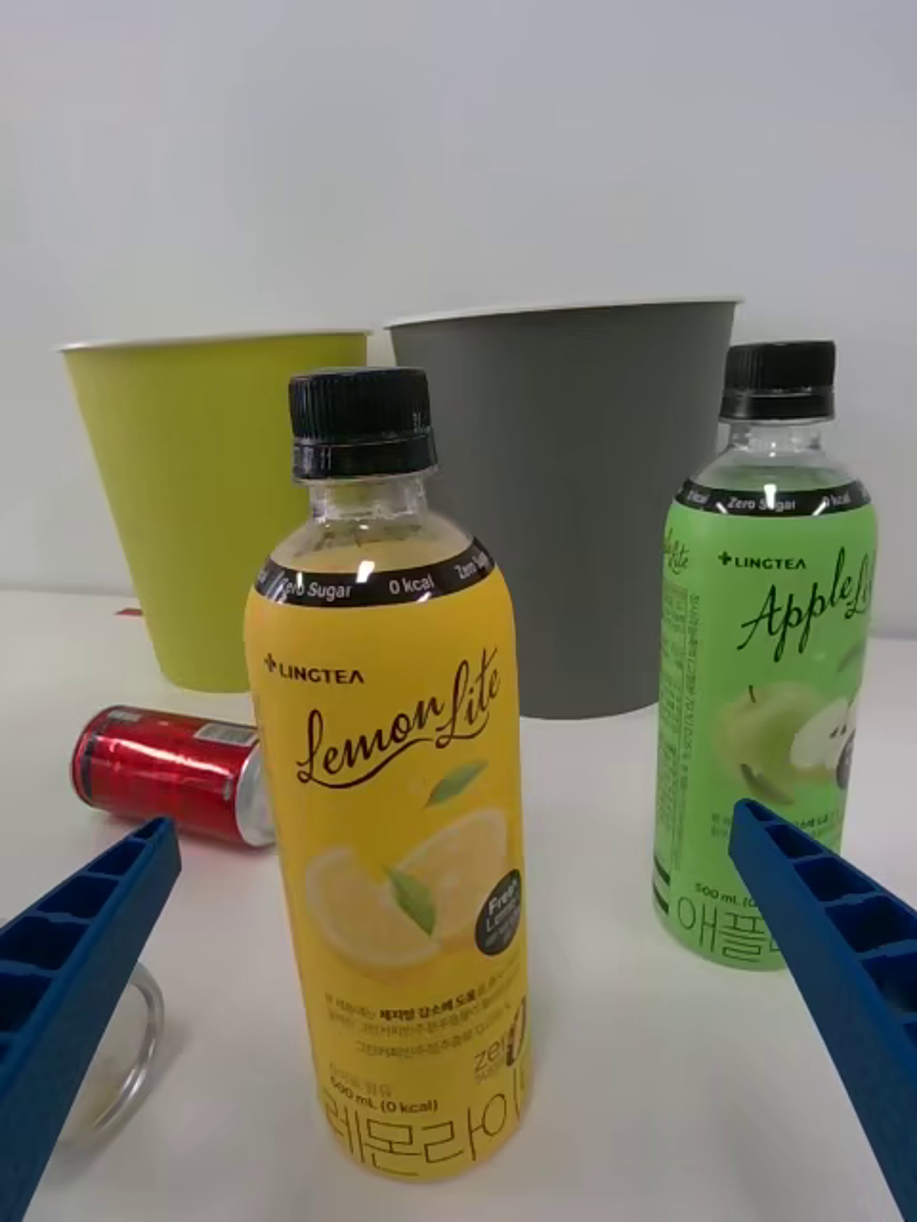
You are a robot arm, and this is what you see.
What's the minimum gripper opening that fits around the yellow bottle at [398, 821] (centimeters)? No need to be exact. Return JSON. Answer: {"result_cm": 6}
